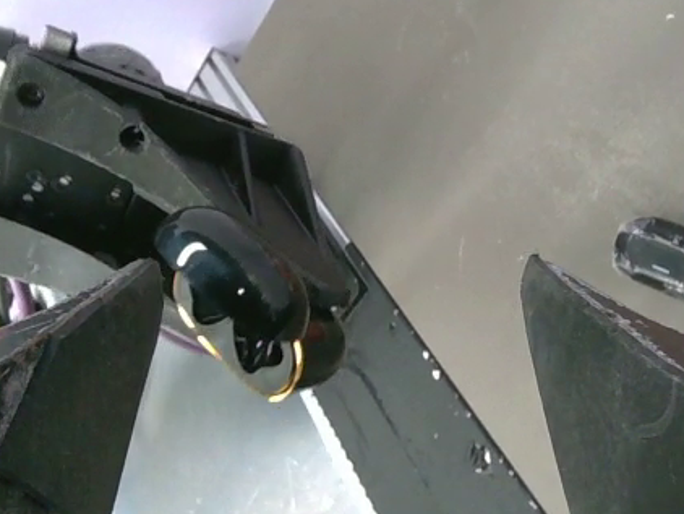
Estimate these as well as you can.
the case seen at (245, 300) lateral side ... Left
